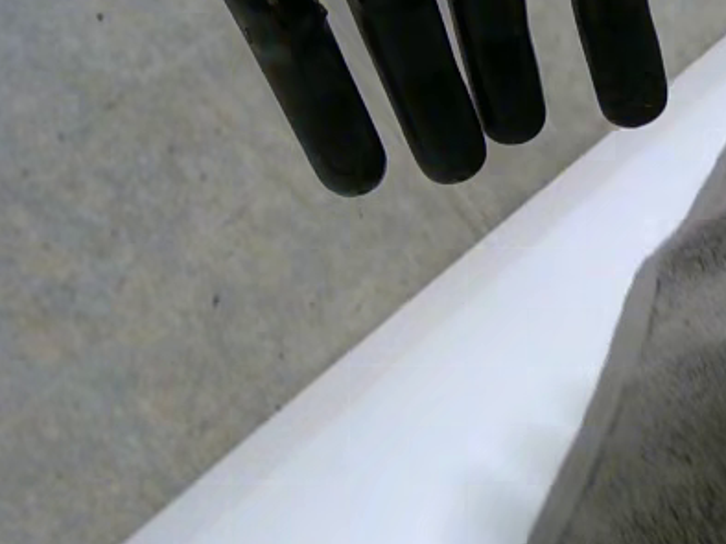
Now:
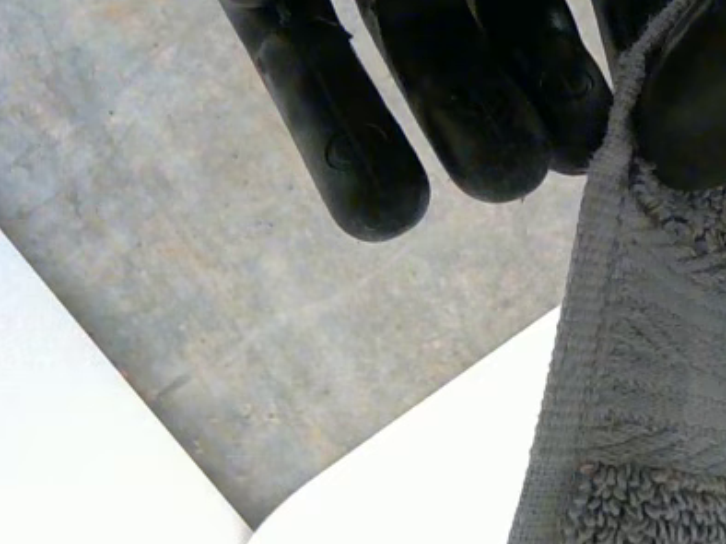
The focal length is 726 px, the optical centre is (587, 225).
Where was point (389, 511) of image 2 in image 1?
out of view
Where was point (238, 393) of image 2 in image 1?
out of view
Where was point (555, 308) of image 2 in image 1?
[266, 422]
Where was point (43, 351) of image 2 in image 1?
out of view
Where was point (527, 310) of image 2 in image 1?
[233, 429]
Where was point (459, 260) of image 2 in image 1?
[139, 383]
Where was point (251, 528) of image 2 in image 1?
out of view
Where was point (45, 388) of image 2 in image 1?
out of view
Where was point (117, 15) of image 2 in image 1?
out of view
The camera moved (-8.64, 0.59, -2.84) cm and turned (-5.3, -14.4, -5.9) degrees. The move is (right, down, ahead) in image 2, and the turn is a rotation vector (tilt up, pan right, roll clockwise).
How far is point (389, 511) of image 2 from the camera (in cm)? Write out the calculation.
Same point in image 1: out of view, so can't triangulate
Depth by eye ≈ 47.3 cm
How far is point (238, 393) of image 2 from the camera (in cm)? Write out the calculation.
Same point in image 1: out of view, so can't triangulate
Depth by eye ≈ 62.0 cm
